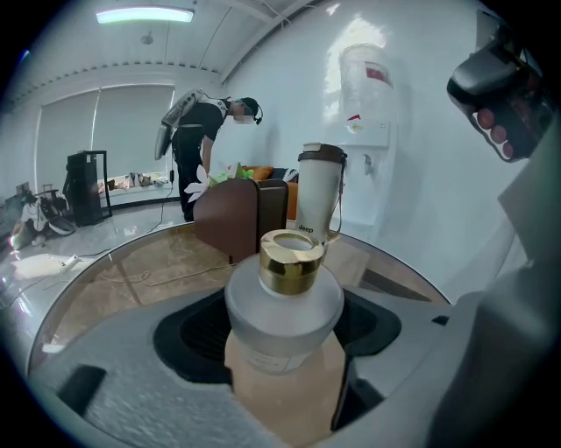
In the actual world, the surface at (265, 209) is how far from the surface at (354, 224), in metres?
About 0.451 metres
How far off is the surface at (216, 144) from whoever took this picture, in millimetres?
About 2528 millimetres
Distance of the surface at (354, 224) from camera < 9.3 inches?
No
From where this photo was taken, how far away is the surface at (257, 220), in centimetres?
About 16.9 centimetres
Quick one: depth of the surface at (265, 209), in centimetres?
About 17.8 centimetres
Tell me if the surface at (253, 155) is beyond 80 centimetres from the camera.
Yes
